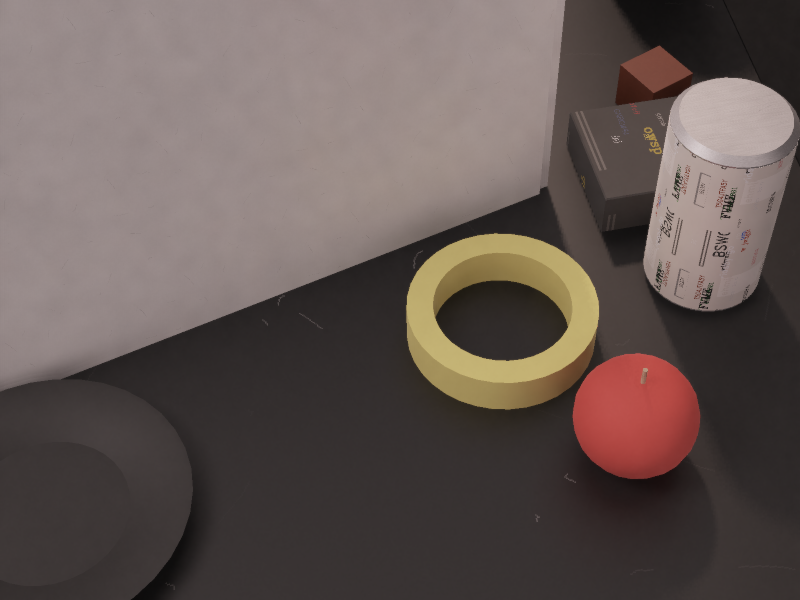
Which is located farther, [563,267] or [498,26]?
[563,267]

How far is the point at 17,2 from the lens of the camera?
58.6 cm

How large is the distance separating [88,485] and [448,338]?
8.27 inches

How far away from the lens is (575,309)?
762 mm

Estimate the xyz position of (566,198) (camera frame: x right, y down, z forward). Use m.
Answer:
(0.101, -0.061, 0.847)

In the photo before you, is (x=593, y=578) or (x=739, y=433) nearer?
(x=593, y=578)

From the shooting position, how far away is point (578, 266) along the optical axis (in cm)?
78.1

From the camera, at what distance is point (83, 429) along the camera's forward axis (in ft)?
2.42

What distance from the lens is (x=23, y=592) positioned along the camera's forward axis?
678 mm

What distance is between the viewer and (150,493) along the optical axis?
708 millimetres

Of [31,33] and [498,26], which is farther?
[498,26]

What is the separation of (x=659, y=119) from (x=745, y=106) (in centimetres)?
13.1

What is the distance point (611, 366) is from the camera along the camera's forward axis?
0.70 meters

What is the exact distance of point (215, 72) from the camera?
663 millimetres

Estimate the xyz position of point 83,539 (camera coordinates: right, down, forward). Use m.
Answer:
(-0.158, 0.119, 0.699)

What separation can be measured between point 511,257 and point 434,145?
77mm

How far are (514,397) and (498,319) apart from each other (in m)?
0.06

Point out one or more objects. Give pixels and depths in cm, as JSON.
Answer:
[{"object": "cube", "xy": [651, 77], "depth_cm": 86.8}, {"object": "can", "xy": [719, 192], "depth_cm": 71.3}]
